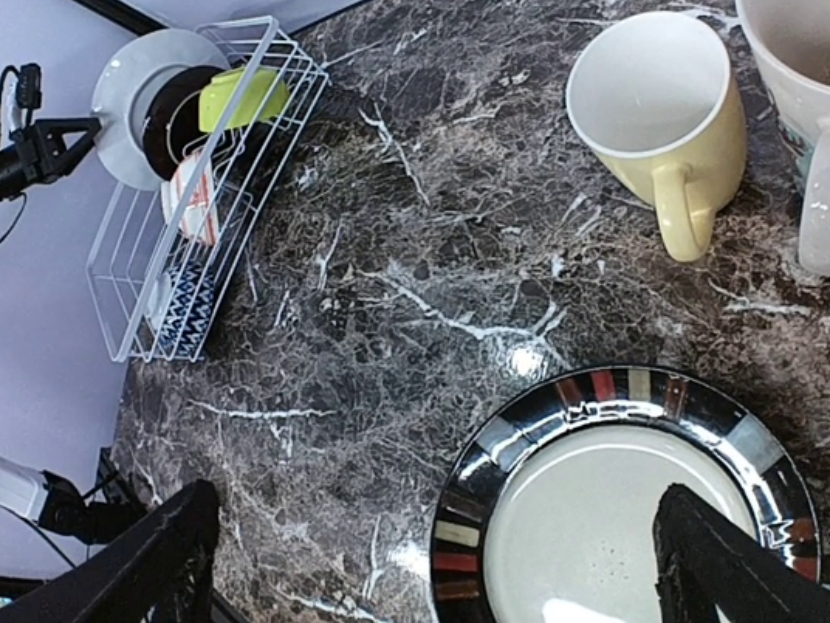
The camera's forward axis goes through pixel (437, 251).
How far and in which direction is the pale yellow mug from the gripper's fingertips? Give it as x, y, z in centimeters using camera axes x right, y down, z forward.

11.0, -12.8, 16.0

